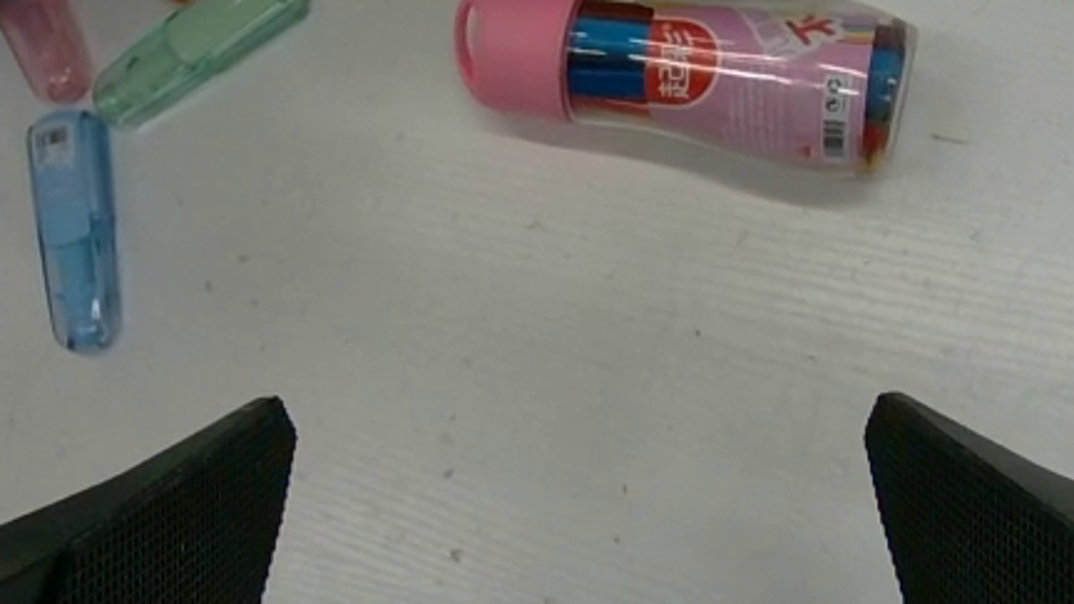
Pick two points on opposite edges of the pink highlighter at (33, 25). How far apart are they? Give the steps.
Real span ≈ 2.5 cm
Endpoints: (7, 38), (72, 7)
Span in the image = √((72 − 7)² + (38 − 7)²) = 72 px
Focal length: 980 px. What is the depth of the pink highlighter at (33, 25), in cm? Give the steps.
Depth = focal length × real span ÷ span in the image = 980 × 2.5 ÷ 72 = 34.0 cm
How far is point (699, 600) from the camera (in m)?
0.285
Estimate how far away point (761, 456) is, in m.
0.287
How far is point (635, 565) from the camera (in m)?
0.290
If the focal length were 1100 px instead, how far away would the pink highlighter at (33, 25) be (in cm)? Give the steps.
Depth = focal length × real span ÷ span in the image = 1100 × 2.5 ÷ 72 = 38.2 cm
